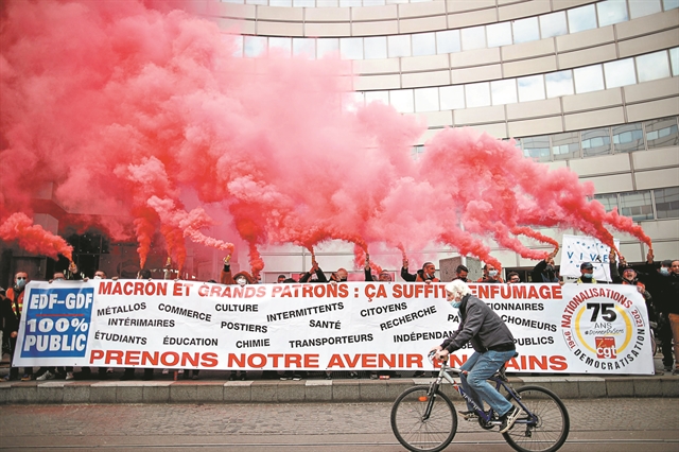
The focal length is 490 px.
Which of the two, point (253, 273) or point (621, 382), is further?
point (253, 273)

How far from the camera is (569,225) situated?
14992mm

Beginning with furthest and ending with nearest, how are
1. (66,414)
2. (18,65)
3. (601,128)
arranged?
(601,128) > (18,65) > (66,414)

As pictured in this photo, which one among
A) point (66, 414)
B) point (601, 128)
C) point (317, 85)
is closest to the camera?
point (66, 414)

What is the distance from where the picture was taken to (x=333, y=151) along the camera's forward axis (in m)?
15.0

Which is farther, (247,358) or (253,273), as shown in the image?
(253,273)

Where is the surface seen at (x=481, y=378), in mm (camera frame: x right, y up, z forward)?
(1546, -1662, 5363)

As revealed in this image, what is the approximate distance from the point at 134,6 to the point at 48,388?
11.1 meters

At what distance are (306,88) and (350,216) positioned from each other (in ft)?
14.8

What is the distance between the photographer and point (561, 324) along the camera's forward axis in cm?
841

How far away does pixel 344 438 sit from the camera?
5.79m

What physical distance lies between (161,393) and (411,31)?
2159cm

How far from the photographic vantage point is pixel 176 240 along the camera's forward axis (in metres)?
14.3

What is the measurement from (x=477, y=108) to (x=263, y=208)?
13.9 meters

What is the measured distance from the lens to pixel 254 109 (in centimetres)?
1494

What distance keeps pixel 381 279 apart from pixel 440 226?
5513 millimetres

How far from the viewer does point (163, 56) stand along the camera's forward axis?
14.6 m

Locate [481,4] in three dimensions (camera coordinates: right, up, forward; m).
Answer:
(6.96, 10.86, 24.12)

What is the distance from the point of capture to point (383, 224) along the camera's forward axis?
14820mm

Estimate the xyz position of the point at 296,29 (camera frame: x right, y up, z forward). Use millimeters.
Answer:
(-2109, 9659, 24109)

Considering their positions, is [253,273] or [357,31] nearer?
[253,273]

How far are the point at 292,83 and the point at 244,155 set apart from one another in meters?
3.28

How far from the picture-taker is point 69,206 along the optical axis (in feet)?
52.5
